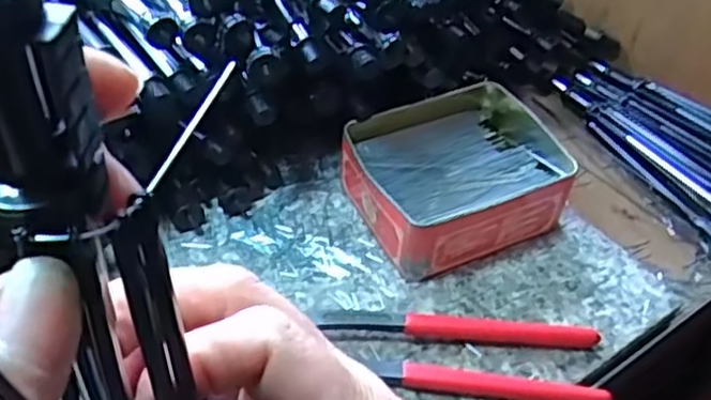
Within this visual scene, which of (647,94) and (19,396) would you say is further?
(647,94)

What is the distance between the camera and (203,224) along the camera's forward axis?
46.0cm

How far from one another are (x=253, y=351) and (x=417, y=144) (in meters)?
0.332

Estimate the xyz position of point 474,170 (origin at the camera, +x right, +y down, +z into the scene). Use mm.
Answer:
(76, -19, 473)

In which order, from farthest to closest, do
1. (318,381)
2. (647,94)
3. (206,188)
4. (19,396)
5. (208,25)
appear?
(647,94) > (206,188) > (208,25) > (318,381) > (19,396)

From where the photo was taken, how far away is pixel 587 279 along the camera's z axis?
1.461 feet

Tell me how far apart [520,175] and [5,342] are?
1.319 feet

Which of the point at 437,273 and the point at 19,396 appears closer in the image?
the point at 19,396

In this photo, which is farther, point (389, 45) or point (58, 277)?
point (389, 45)

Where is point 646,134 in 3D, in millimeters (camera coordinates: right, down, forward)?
(209, -47, 536)

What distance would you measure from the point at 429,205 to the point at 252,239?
0.109 m

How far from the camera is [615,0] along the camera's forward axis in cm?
60.5

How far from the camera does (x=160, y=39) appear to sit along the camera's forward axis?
406 millimetres

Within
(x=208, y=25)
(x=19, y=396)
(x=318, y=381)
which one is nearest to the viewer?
(x=19, y=396)

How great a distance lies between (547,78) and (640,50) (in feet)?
0.249

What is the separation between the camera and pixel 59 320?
0.109m

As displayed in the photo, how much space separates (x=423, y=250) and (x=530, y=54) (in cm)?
23.4

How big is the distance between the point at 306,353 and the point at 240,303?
2.4 centimetres

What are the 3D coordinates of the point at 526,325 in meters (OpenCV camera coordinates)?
(0.094, 0.069, 0.411)

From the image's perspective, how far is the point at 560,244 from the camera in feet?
1.523

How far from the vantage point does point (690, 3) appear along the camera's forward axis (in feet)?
1.806

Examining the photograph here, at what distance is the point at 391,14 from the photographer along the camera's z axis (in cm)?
43.8

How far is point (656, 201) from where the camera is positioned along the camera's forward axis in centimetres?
52.3
